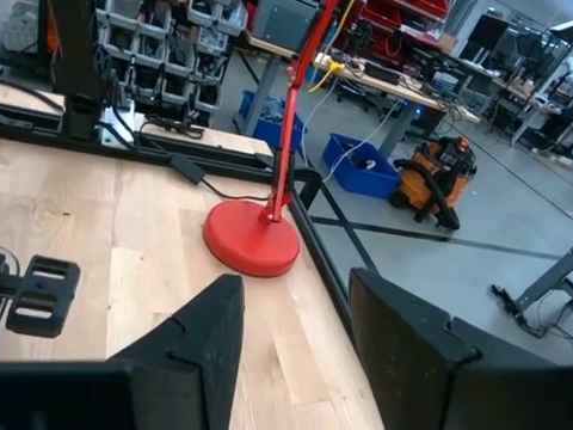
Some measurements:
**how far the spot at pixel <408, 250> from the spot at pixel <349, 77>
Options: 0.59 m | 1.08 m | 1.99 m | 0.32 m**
1.08 m

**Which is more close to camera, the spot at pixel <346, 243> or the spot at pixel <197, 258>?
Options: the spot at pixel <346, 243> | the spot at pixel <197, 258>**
the spot at pixel <197, 258>

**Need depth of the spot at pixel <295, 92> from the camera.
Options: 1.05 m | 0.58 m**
0.58 m

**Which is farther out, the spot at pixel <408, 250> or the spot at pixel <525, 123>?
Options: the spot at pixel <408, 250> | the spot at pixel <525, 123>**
the spot at pixel <525, 123>

